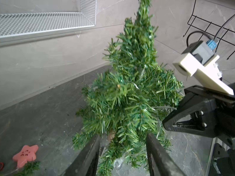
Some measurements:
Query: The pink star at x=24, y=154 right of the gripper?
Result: No.
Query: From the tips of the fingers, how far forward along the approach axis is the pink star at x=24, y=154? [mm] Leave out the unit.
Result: 120
